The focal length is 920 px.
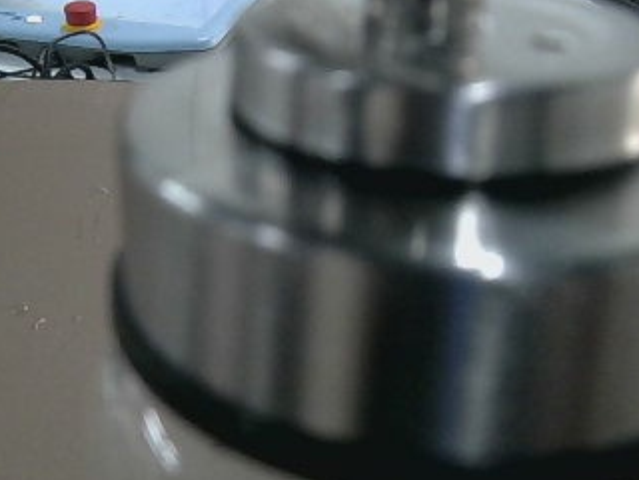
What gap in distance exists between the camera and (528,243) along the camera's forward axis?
0.967 ft

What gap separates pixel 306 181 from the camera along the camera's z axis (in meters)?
0.30

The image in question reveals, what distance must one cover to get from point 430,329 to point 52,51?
23.79 inches

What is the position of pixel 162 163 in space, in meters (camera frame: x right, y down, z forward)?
(-0.058, -0.028, 0.339)

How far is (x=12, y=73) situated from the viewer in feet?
2.57

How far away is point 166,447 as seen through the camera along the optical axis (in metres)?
0.30

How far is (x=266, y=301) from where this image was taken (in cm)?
27.2

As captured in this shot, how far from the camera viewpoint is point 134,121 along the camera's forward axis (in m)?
0.43

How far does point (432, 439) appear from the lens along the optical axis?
27.3cm

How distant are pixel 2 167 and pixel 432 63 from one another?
0.26m

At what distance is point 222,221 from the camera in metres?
0.29

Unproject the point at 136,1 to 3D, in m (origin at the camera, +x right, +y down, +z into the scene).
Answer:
(-0.178, -0.232, 0.887)

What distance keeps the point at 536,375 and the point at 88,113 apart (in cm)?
34.3

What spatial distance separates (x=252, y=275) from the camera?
0.27m

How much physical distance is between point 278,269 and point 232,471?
0.06 meters

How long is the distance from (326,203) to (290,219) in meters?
0.01

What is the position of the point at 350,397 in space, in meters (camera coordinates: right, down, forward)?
(0.009, 0.046, 0.270)

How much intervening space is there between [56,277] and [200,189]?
13.4 centimetres
